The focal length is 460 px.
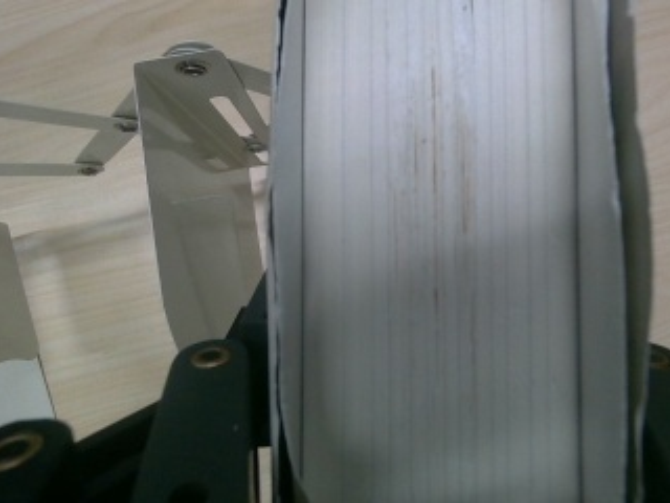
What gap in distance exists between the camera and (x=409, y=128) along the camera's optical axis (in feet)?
0.212

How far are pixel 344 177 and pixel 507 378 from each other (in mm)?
36

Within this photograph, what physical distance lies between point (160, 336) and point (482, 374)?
24.7cm

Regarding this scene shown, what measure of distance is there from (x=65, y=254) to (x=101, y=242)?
22 mm

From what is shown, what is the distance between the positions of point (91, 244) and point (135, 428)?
238 mm

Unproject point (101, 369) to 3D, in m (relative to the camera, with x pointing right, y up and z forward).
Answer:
(-0.137, -0.070, 0.273)

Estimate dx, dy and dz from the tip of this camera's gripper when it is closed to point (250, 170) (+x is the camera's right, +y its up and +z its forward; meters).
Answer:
(-0.065, 0.056, 0.161)

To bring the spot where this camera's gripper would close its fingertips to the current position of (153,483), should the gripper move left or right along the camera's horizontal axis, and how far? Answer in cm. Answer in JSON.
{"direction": "left", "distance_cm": 3.6}

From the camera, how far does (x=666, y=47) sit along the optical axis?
0.910ft

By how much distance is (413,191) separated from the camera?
0.064 meters

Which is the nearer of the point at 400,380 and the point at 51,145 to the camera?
the point at 400,380

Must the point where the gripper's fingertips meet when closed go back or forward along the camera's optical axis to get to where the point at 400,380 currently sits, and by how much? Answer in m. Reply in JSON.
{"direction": "back", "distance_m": 0.049}

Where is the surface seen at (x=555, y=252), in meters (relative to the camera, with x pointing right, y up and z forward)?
(0.030, 0.000, 0.061)

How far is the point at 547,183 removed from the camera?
0.201 feet

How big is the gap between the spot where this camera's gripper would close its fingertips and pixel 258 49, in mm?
224

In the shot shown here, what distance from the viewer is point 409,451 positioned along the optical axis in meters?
0.063

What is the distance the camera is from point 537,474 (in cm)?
6.0

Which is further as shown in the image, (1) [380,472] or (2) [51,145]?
(2) [51,145]

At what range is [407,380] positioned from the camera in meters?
0.064

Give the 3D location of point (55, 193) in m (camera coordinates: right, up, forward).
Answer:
(-0.167, 0.035, 0.279)

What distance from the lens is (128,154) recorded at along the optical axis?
0.280 meters

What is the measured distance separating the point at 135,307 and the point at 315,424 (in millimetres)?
238

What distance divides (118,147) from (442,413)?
0.194 metres

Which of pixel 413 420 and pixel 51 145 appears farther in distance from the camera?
pixel 51 145

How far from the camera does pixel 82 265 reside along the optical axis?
0.277m
